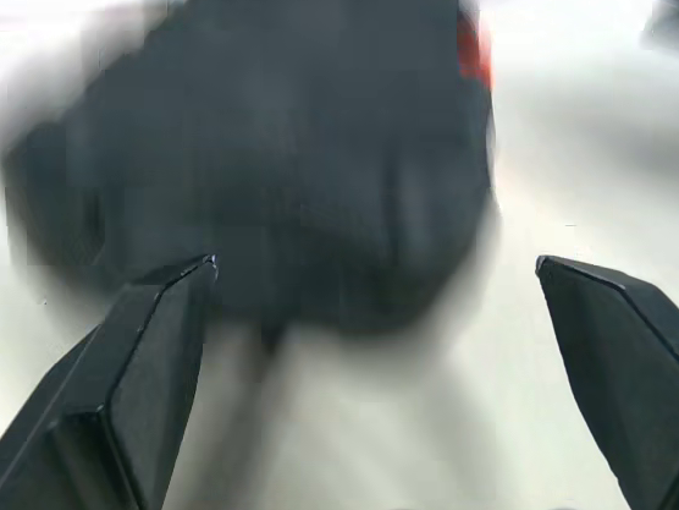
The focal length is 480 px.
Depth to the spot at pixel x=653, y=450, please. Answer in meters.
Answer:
Maybe 0.068 meters.
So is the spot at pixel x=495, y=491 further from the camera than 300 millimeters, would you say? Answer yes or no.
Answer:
No.
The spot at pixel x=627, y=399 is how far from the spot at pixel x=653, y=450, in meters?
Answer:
Roughly 0.008 meters.
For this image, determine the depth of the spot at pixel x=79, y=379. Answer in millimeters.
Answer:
The camera is 62 millimeters from the spot at pixel x=79, y=379.
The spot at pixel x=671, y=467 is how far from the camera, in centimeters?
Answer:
Around 6.5 centimeters.
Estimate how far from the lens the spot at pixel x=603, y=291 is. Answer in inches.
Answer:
It's 3.2 inches away.
